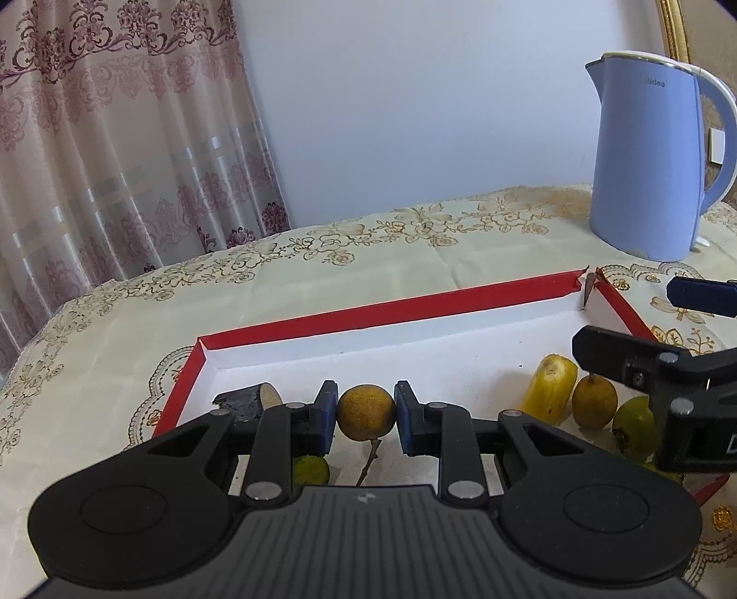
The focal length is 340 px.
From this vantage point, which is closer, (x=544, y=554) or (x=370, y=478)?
(x=544, y=554)

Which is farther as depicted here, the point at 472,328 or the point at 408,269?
the point at 408,269

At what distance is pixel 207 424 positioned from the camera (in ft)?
0.284

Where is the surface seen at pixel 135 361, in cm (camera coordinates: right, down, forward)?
(-24.0, 5.7, 29.8)

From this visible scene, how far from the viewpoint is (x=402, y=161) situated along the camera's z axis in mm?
989

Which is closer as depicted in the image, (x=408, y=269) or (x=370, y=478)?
(x=370, y=478)

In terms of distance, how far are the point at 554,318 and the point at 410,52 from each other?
89.2 centimetres

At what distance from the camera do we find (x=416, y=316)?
24.5 centimetres

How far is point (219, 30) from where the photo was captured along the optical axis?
79.9cm

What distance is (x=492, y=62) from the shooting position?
70.9 centimetres

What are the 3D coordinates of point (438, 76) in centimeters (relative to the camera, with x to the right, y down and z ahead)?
(20.1, -63.8, 79.1)

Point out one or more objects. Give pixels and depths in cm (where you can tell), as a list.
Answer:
- patterned curtain [115, 137]: 59.3 cm
- green fruit [638, 426]: 12.3 cm
- small round yellow-brown fruit [365, 412]: 12.7 cm
- blue electric kettle [650, 156]
- green slice [312, 469]: 16.0 cm
- red-rimmed white tray [387, 311]: 24.5 cm

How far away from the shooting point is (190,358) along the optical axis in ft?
0.768

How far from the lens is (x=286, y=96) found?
3.130ft

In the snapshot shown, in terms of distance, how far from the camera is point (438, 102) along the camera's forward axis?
2.758 feet

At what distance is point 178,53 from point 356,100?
58.8 centimetres

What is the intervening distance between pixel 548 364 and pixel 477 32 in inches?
36.65

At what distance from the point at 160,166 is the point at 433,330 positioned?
86.2 centimetres
